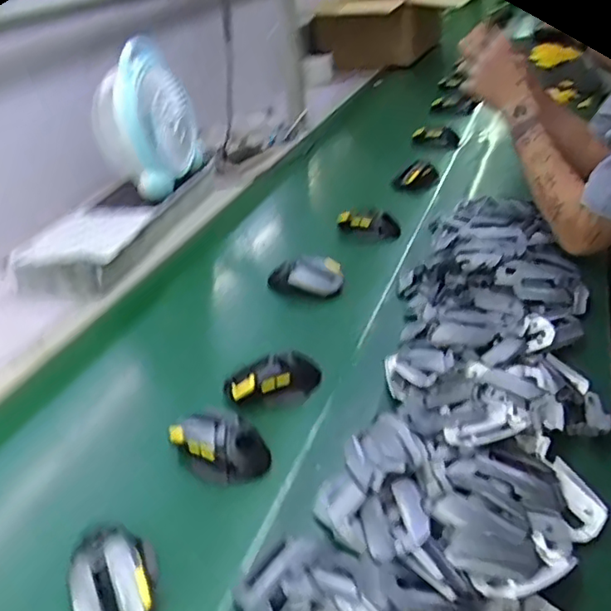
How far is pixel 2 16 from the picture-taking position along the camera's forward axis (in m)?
1.25

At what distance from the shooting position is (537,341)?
2.463ft

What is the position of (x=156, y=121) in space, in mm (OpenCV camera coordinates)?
(-257, -317, 1063)

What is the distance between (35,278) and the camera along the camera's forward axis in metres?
0.95

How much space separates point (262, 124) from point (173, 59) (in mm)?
278

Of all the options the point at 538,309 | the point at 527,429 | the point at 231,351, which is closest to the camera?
the point at 527,429

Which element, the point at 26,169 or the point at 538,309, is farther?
the point at 26,169

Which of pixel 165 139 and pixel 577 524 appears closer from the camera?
pixel 577 524

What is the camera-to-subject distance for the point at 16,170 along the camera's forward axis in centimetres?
108.0

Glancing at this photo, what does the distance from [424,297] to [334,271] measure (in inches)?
6.14

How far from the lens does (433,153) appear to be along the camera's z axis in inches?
53.76

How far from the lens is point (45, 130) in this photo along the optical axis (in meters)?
1.07

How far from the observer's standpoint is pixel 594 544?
54.0cm

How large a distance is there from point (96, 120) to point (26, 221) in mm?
220

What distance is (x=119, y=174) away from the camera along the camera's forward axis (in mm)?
1090

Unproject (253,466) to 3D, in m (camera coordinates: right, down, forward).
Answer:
(-0.053, 0.163, 0.624)

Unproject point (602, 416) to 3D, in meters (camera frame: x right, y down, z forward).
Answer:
(0.319, 0.119, 0.663)

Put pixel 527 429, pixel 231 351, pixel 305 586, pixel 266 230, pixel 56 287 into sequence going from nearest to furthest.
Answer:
pixel 305 586 < pixel 527 429 < pixel 56 287 < pixel 231 351 < pixel 266 230

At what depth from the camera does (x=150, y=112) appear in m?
1.05

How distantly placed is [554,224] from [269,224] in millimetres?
915

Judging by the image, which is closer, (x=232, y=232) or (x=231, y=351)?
(x=231, y=351)

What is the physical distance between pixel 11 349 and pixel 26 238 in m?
0.32

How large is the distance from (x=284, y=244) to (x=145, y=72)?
0.78 m
